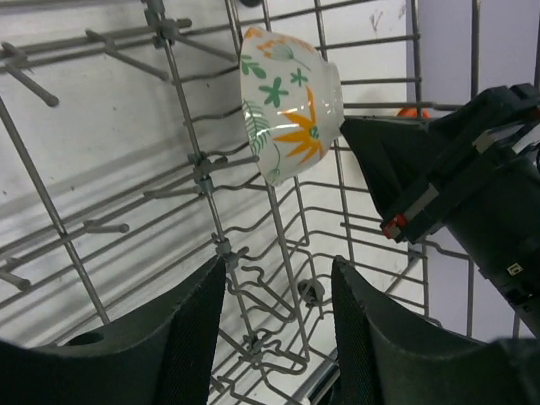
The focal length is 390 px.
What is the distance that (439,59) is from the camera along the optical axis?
0.608m

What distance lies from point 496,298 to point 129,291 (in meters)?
0.683

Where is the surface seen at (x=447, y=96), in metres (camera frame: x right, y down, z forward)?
(0.291, -0.174, 0.623)

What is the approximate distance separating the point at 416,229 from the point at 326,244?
0.296 meters

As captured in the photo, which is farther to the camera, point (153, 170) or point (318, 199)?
point (318, 199)

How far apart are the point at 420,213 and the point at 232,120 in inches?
8.22

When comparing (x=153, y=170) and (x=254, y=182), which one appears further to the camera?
(x=254, y=182)

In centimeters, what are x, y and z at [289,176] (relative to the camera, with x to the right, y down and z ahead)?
(1.4, -1.8, 27.8)

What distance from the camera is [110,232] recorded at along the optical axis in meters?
0.267

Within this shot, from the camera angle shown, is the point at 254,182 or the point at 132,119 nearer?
the point at 132,119

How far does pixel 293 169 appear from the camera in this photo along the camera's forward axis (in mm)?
272

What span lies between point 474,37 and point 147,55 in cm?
22.6

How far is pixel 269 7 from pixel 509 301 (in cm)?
32.1

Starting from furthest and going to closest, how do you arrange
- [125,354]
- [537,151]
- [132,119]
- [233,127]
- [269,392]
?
[269,392], [233,127], [132,119], [537,151], [125,354]

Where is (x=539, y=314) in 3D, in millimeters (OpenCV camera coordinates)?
(131, 55, 179)

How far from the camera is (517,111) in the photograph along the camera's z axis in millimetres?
180

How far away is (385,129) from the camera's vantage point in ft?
0.792

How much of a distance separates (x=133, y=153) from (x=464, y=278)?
26.37 inches

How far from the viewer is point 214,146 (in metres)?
0.353

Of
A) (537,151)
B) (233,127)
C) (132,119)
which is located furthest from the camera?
(233,127)

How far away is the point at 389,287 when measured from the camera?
0.680 m

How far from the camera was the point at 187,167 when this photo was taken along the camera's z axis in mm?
334

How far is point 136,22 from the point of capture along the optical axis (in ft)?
0.929
